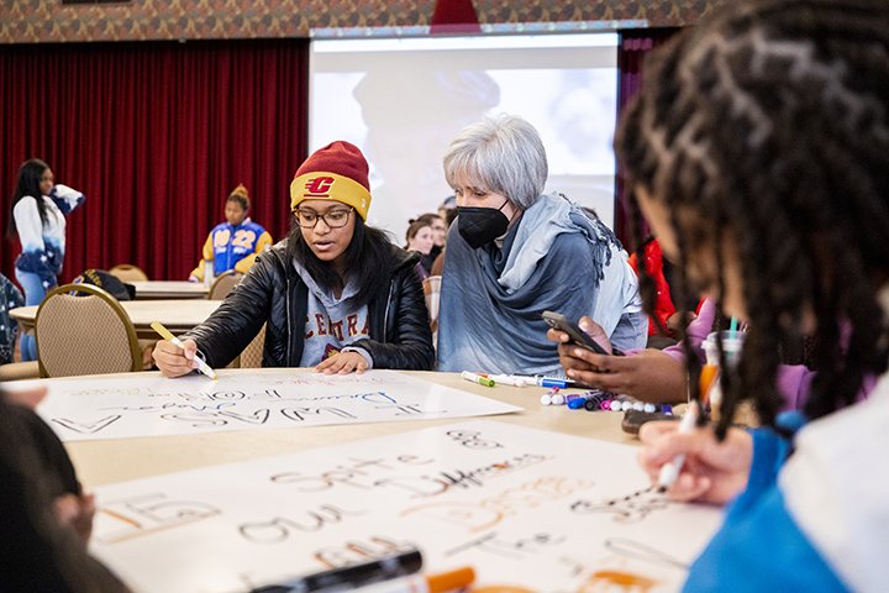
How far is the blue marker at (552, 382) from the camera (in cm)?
140.0
